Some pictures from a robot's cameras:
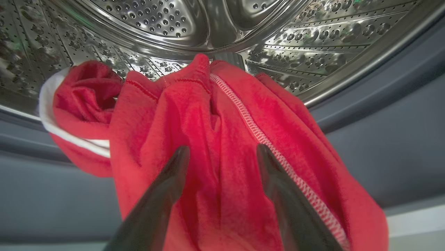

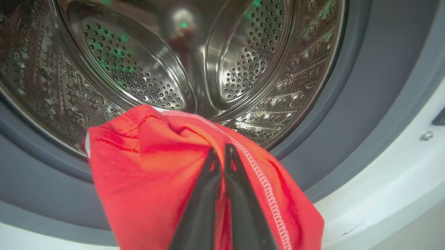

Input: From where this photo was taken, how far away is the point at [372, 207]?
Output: 0.157 m
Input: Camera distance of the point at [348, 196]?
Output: 0.153 m
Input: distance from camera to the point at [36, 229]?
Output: 0.134 m
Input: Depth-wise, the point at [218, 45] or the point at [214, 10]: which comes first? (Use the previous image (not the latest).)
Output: The point at [214, 10]
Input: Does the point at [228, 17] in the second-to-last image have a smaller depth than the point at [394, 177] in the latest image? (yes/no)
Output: No
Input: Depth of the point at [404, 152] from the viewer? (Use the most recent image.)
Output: 0.124 m
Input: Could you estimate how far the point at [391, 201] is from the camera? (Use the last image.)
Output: 0.149 m
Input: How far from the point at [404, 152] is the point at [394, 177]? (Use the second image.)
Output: 0.029 m
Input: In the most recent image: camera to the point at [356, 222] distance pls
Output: 0.166 m
